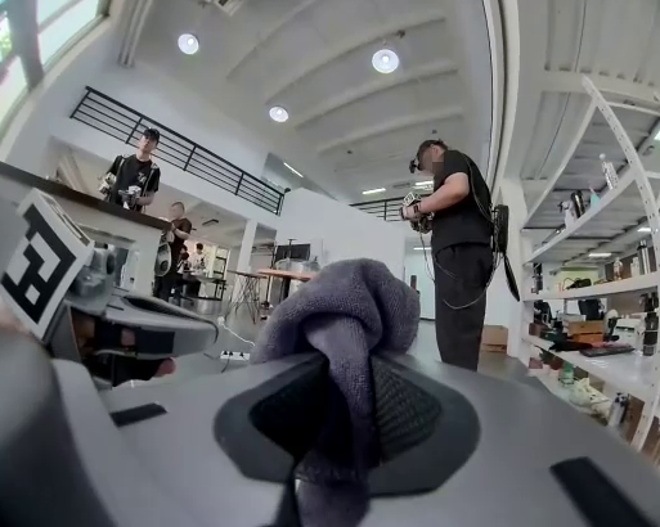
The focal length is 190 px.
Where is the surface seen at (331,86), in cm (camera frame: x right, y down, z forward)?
(-5.4, -471.1, 406.1)

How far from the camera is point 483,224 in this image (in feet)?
2.616

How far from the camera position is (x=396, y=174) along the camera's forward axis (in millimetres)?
7136

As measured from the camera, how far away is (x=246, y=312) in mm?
3625

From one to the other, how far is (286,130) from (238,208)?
3.253 m

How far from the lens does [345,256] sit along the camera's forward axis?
4.264 metres

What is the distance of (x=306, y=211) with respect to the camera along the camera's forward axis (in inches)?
210.64

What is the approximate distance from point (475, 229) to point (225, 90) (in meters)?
6.720

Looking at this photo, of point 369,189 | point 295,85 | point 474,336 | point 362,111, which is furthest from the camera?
point 369,189

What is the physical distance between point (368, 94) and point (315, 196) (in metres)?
3.245

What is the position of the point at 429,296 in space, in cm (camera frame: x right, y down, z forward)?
(294.1, 100.5, 533.2)

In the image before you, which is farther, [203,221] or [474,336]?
[203,221]

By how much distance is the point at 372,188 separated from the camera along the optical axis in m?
8.336

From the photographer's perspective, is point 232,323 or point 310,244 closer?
point 232,323

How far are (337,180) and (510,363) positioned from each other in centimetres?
824.8

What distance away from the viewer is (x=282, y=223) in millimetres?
5818

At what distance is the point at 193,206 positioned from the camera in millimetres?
4733
